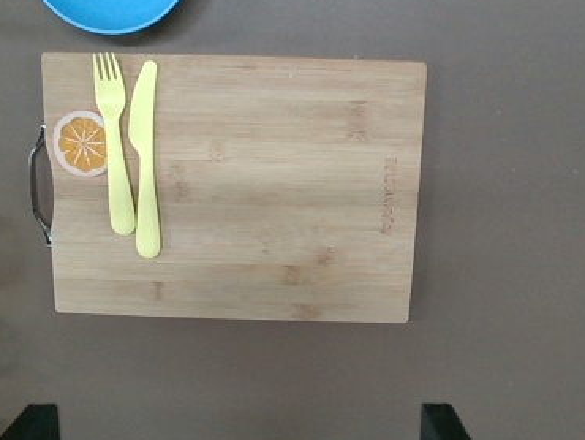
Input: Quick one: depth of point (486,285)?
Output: 58.0 cm or so.
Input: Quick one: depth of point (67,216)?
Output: 54.2 cm or so.
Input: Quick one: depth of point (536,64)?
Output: 52.8 cm or so.
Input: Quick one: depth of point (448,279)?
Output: 57.7 cm or so.
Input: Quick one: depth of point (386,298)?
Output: 56.6 cm or so.
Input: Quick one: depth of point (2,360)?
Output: 59.3 cm or so.
